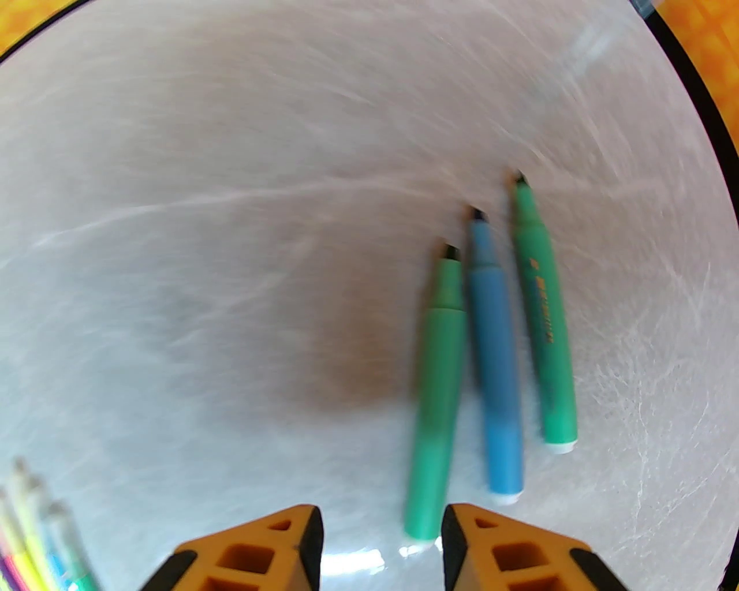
From the lens, the spot at [563, 404] is about 14 centimeters away.
Measured point to point, the spot at [103, 82] and the spot at [525, 475] are 31 centimeters apart.
From the lens, the spot at [190, 462] is about 14 centimeters away.
The spot at [348, 409] is at a depth of 15 centimeters.
The spot at [380, 11] sits 16 centimeters from the camera.
From where the picture was taken, the spot at [103, 82] is about 15 centimeters away.
The spot at [380, 11] and the spot at [140, 247] sit about 18 centimeters from each other.
